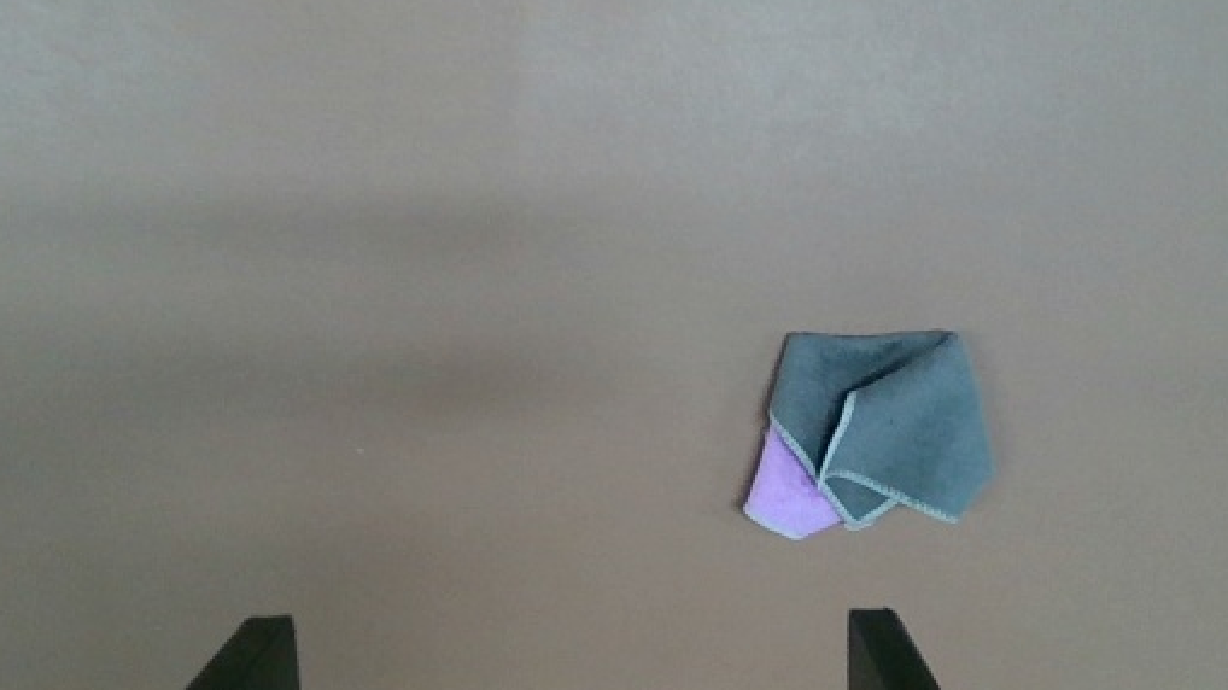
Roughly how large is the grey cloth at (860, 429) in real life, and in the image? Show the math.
Physical size ≈ 13.1 cm
Opposite edges: (778, 431), (985, 427)
Size in the image = √((985 − 778)² + (431 − 427)²) = 207 px
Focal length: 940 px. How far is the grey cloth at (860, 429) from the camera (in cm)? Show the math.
Depth = focal length × physical size ÷ size in the image = 940 × 13.1 ÷ 207 = 59.5 cm
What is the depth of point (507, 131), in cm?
55.8
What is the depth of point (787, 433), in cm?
56.8
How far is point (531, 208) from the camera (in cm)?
56.6
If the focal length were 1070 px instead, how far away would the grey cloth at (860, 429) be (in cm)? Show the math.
Depth = focal length × physical size ÷ size in the image = 1070 × 13.1 ÷ 207 = 67.7 cm
